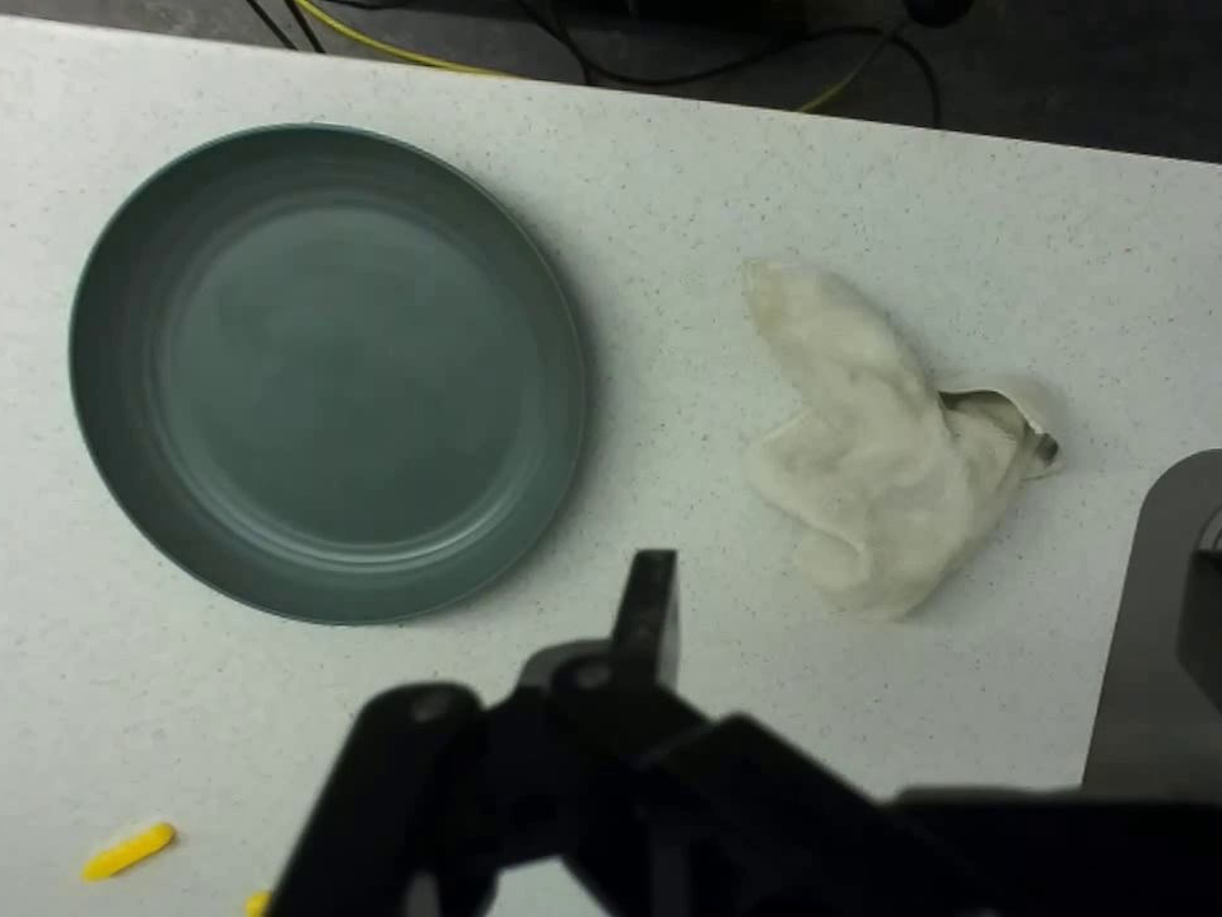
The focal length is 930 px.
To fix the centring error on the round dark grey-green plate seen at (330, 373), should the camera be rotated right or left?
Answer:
left
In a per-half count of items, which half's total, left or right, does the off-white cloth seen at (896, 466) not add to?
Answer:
left
